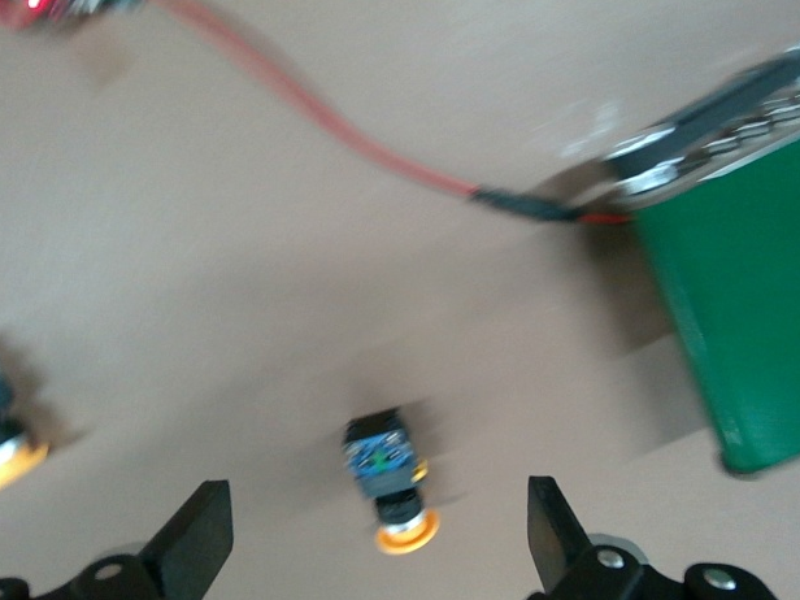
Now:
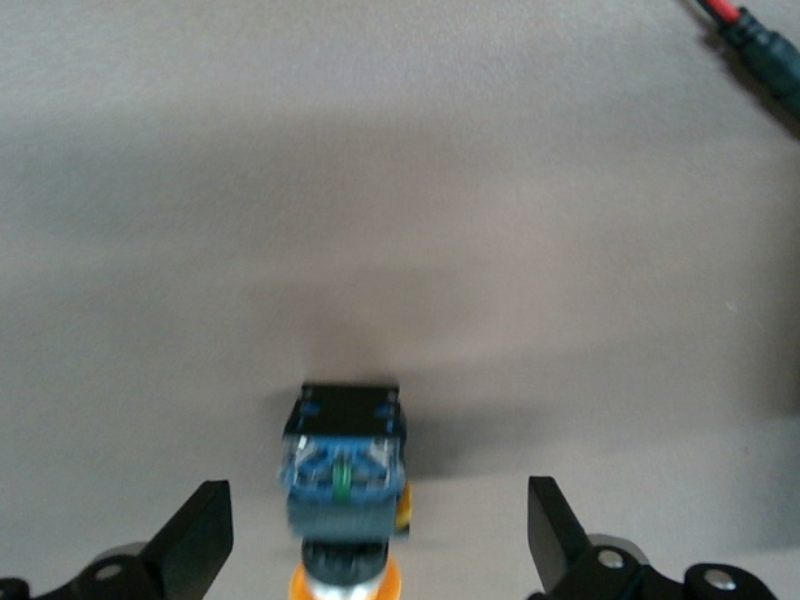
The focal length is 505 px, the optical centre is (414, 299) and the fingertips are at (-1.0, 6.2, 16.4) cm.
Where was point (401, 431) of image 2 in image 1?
[403, 427]
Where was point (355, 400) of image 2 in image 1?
[376, 419]
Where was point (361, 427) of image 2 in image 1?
[381, 429]
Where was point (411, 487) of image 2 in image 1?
[427, 463]
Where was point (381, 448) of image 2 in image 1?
[393, 436]
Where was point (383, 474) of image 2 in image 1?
[398, 449]
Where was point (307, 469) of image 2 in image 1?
[359, 459]
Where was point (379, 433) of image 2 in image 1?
[391, 429]
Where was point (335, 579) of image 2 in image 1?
[396, 519]
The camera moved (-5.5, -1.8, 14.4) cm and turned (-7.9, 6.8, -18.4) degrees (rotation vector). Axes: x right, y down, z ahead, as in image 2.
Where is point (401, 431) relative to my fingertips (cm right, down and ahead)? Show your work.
Match in image 1: (403, 427)
Lens distortion: small
Corrected for the turn = (403, 427) rotated by (7.9, -6.8, 18.4) degrees = (316, 338)
Parallax in y = 338 - 431 = -93 px
Pixels from centre = 338 - 299 = 39 px
Depth = (focal length * move down - pixels from centre * move ahead) / parallax = (505 * (-1.8) - 39 * 14.4) / (-93) = (-909 - 561.6) / (-93) = -1470.6 / (-93) = 15.8 cm
Right of the camera = (x - centre x) * depth / focal length = (401 - 414) * 15.8 / 505 = -0.4 cm
Down from the camera = (y - centre y) * depth / focal length = (431 - 299) * 15.8 / 505 = 4.1 cm
From the fingertips = (right, down, depth) - fingertips = (-0.4, 4.1, 15.8) - (-1.0, 6.2, 16.4) = (0.6, -2.1, -0.6) cm
Between the fingers? no
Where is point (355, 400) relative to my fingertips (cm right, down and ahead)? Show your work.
Match in image 1: (376, 419)
Lens distortion: small
Corrected for the turn = (376, 419) rotated by (7.9, -6.8, 18.4) degrees = (292, 323)
Parallax in y = 323 - 400 = -77 px
Pixels from centre = 323 - 299 = 24 px
Depth = (focal length * move down - pixels from centre * move ahead) / parallax = (505 * (-1.8) - 24 * 14.4) / (-77) = (-909 - 345.6) / (-77) = -1254.6 / (-77) = 16.3 cm
Right of the camera = (x - centre x) * depth / focal length = (355 - 414) * 16.3 / 505 = -1.9 cm
Down from the camera = (y - centre y) * depth / focal length = (400 - 299) * 16.3 / 505 = 3.3 cm
From the fingertips = (right, down, depth) - fingertips = (-1.9, 3.3, 16.3) - (-1.0, 6.2, 16.4) = (-0.9, -2.9, -0.1) cm
Between the fingers? no
